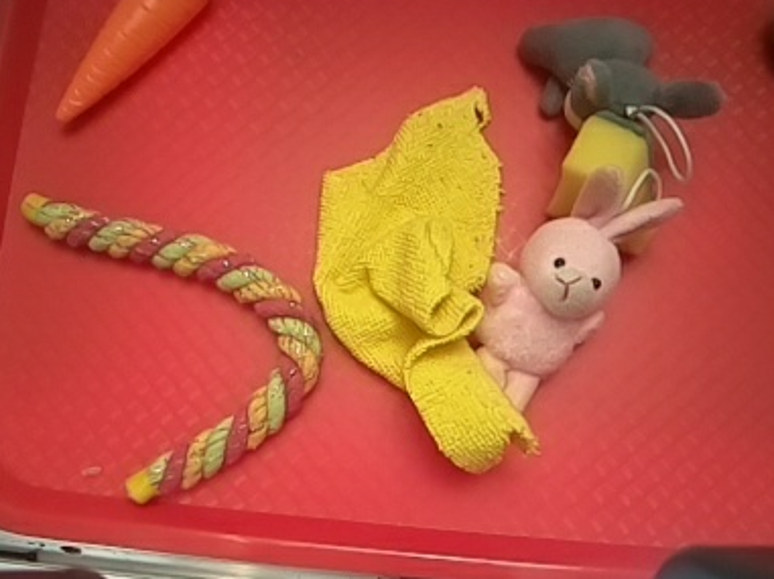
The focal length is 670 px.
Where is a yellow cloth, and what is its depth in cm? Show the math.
Position in the image: (409, 216)
Edge pixels: (396, 139), (435, 440)
Size in pixels = √((435 - 396)² + (440 - 139)²) = 304 px
Actual size ≈ 12.8 cm
Distance from the camera = focal length · actual size / size in pixels = 670 · 12.8 / 304 = 28.2 cm
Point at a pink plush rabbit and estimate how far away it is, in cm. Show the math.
Position in the image: (539, 307)
Edge pixels: (528, 240), (600, 306)
Size in pixels = √((600 - 528)² + (306 - 240)²) = 98 px
Actual size ≈ 3.8 cm
Distance from the camera = focal length · actual size / size in pixels = 670 · 3.8 / 98 = 26.0 cm
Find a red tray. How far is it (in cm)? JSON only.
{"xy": [720, 415], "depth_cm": 28.2}
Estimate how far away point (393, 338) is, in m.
0.279
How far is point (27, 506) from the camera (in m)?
0.282
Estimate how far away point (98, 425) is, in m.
0.293
